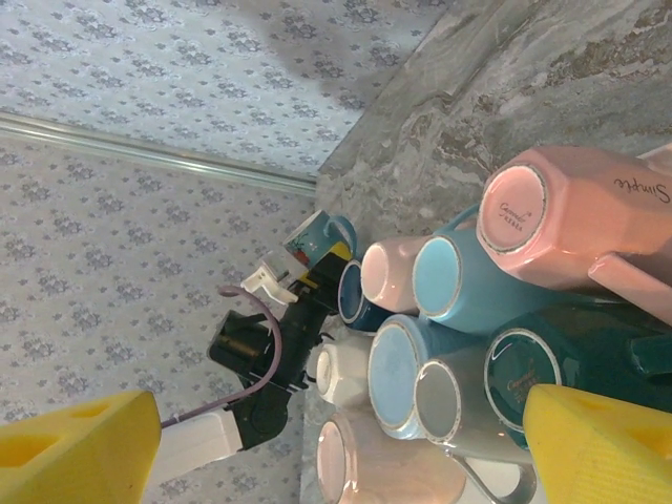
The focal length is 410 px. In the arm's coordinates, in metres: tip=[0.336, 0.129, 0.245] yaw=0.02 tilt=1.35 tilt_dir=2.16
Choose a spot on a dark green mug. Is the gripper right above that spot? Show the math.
Dark green mug: at (610, 351)
Going straight down, the gripper lands: right of the image
Offset right in the image ≈ -0.022 m
Offset up in the image ≈ 0.031 m
Image right, in the arm's axes = (cos(yaw), sin(yaw)) = (cos(0.02), sin(0.02)) = (1.000, 0.020)
Image up, in the arm's axes = (-sin(yaw), cos(yaw)) = (-0.020, 1.000)
Move = offset right * image right + offset up * image up = -0.022 * (1.000, 0.020) + 0.031 * (-0.020, 1.000) = (-0.023, 0.031) m
Target = tip + move = (0.336, 0.129) + (-0.023, 0.031) = (0.313, 0.160) m
Distance to move = sqrt((-0.023)^2 + 0.031^2) = 0.039 m
Lined up (within 0.02 m)? 0.039 >= 0.02, so no
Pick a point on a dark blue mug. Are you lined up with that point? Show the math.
Dark blue mug: at (362, 315)
Going straight down, the gripper lands: right of the image
Offset right in the image ≈ -0.270 m
Offset up in the image ≈ 0.141 m
Image right, in the arm's axes = (cos(yaw), sin(yaw)) = (cos(0.02), sin(0.02)) = (1.000, 0.020)
Image up, in the arm's axes = (-sin(yaw), cos(yaw)) = (-0.020, 1.000)
Move = offset right * image right + offset up * image up = -0.270 * (1.000, 0.020) + 0.141 * (-0.020, 1.000) = (-0.273, 0.136) m
Target = tip + move = (0.336, 0.129) + (-0.273, 0.136) = (0.063, 0.265) m
Distance to move = sqrt((-0.273)^2 + 0.136^2) = 0.305 m
Lined up (within 0.02 m)? 0.305 >= 0.02, so no
